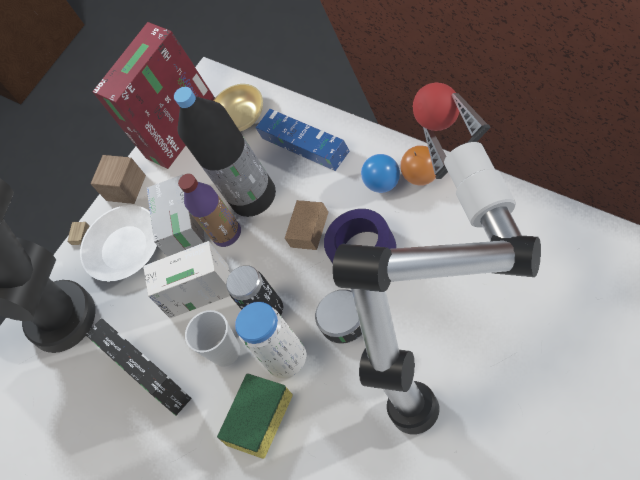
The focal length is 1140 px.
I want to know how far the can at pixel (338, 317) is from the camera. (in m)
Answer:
Depth: 1.84 meters.
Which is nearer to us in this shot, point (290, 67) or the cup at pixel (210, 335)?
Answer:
Looks like the cup at pixel (210, 335).
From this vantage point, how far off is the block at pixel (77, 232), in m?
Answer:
Somewhere near 2.13 meters.
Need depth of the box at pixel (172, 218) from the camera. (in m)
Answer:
Looks like 2.01 meters.
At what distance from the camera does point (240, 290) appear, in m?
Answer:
The camera is 1.83 meters from point (240, 290).
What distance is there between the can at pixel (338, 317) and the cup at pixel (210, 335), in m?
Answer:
They're about 0.23 meters apart.
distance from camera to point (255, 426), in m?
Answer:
Point (255, 426) sits about 1.79 meters away.
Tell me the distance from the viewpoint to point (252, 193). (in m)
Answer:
1.99 meters.
